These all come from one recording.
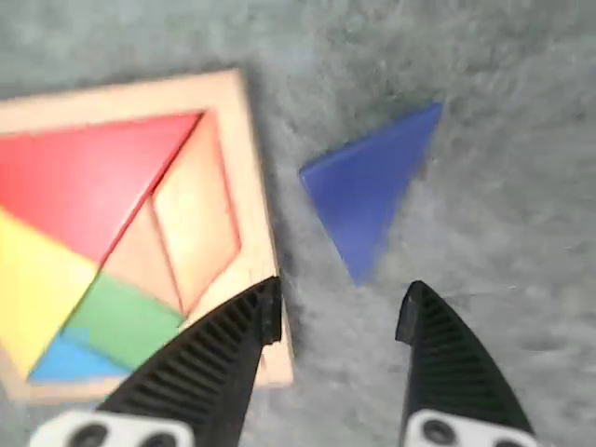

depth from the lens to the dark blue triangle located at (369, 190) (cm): 15
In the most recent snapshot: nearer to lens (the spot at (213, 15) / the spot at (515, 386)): spot at (213, 15)
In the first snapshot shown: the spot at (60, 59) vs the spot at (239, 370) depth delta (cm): 5
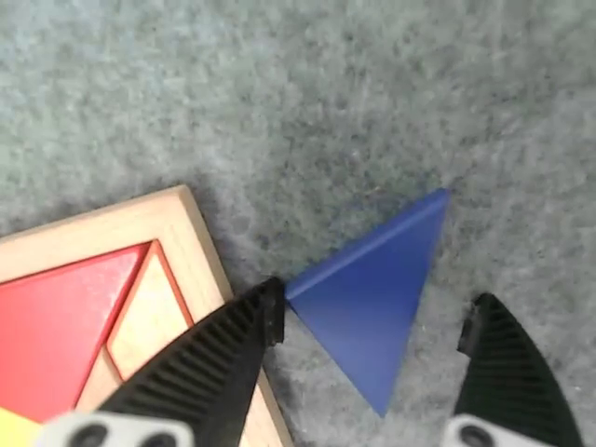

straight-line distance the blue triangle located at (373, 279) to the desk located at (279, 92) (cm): 6
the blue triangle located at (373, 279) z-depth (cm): 12
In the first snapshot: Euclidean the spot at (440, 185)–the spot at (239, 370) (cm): 9
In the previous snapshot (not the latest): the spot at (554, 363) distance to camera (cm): 18
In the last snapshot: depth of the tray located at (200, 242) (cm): 12
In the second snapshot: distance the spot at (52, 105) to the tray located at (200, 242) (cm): 6
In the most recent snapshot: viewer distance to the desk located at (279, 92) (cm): 12
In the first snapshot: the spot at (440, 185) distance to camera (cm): 15
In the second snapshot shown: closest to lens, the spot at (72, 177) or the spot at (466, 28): spot at (466, 28)
